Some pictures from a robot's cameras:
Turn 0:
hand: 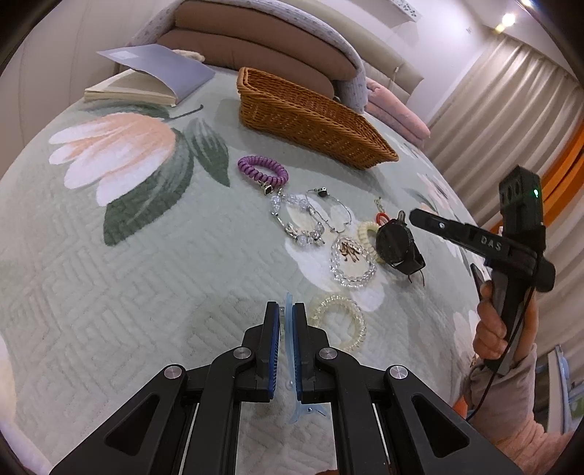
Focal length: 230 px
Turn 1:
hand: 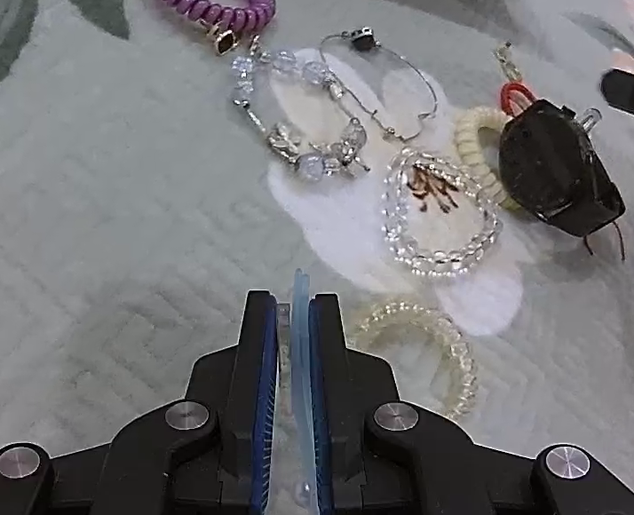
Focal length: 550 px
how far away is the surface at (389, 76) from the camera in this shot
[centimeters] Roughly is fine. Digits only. 25
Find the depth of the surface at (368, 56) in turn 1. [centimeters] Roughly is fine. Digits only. 25
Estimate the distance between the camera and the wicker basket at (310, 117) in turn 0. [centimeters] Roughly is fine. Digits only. 26
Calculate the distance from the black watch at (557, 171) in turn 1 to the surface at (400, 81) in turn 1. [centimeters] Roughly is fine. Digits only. 9
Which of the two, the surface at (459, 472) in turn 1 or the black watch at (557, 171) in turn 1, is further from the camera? black watch at (557, 171) in turn 1
